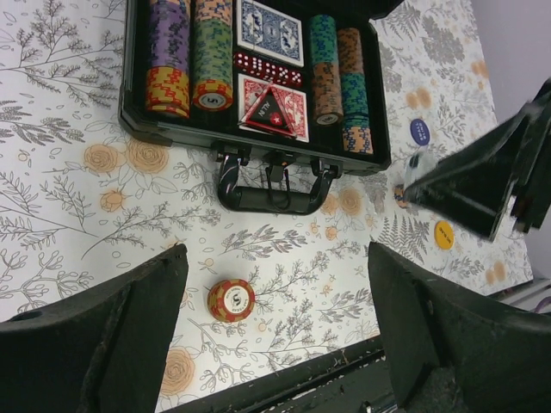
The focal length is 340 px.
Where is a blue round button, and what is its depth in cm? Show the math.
Pixel: (419, 131)
Endpoints: (415, 119), (425, 144)
Size in the image = √((425 − 415)² + (144 − 119)²) = 27 px
True size ≈ 4.7 cm
Distance = focal length × true size / size in the image = 340 × 4.7 / 27 = 59.2 cm
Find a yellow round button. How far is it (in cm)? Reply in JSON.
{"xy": [444, 237], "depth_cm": 55.5}
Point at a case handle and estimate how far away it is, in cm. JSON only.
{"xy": [238, 198], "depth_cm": 34.4}
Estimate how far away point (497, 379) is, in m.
0.063
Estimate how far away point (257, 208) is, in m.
0.363
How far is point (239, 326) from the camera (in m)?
0.341
